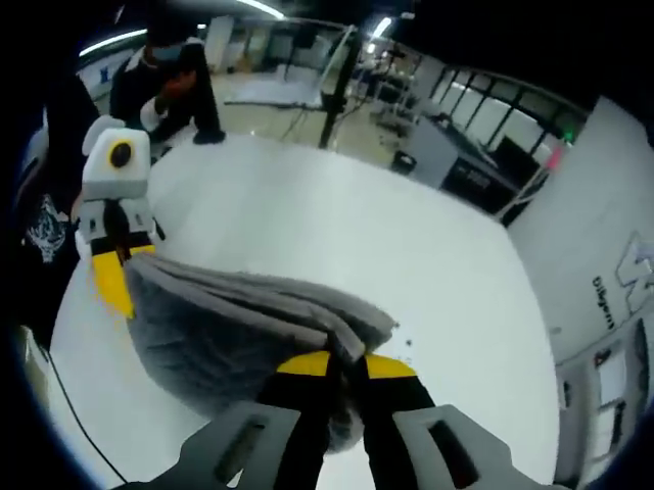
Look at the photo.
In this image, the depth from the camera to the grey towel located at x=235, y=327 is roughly 11.9 cm.
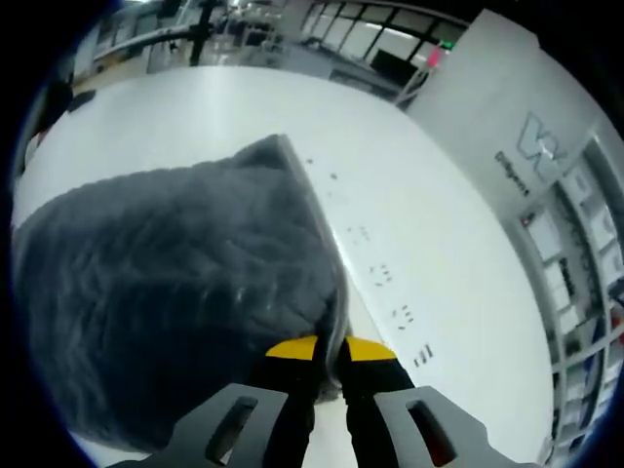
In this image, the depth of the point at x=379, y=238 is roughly 19.7 cm.
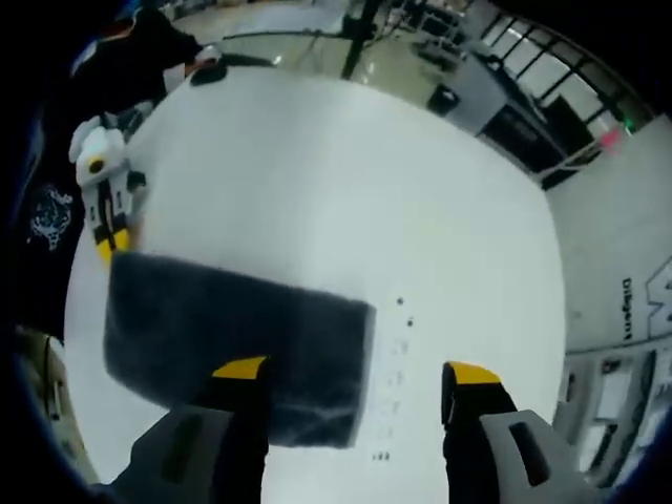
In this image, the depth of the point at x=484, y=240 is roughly 36.5 cm.
